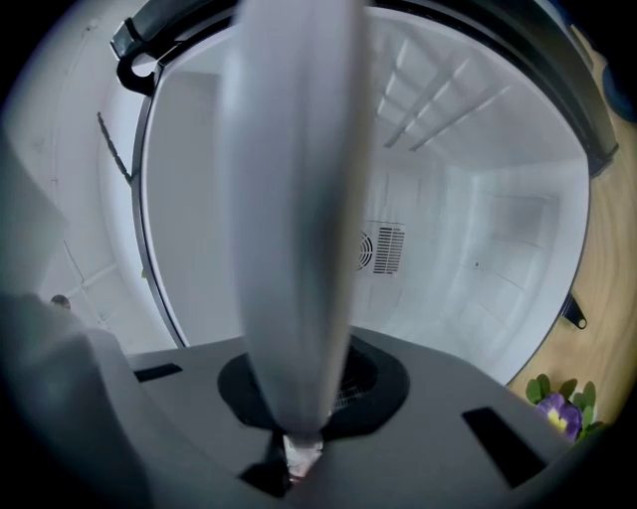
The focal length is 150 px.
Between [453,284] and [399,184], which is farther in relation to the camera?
[453,284]

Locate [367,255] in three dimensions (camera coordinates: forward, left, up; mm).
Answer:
(268, -88, -9)

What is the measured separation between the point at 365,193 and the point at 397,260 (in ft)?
0.454

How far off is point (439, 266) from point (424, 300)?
83 millimetres

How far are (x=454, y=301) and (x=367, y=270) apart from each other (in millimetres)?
243

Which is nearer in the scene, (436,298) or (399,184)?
(399,184)

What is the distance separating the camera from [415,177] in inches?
8.52

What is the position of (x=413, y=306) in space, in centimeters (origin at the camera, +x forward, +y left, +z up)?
(29.2, -21.0, -12.4)

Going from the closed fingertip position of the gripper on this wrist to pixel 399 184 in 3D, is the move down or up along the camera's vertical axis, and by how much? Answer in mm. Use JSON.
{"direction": "up", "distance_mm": 166}

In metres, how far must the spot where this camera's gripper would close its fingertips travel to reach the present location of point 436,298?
0.326

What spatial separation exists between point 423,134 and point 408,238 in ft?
0.559

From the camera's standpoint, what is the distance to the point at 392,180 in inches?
8.81

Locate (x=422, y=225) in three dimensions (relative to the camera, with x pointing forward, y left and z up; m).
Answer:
(0.240, -0.187, 0.048)

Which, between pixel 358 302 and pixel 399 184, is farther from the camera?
pixel 358 302

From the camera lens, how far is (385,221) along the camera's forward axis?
24.6 centimetres

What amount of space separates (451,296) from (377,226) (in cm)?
25.4

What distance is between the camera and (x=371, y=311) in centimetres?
30.5

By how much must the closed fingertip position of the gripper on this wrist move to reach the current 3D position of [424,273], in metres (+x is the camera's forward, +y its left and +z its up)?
(0.161, -0.220, 0.007)

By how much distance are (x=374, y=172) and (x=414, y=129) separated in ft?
0.321

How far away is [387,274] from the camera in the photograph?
276mm

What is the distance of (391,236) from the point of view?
253mm

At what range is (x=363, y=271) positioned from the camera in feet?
0.912

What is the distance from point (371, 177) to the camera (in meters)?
0.227

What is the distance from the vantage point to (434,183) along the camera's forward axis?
214mm
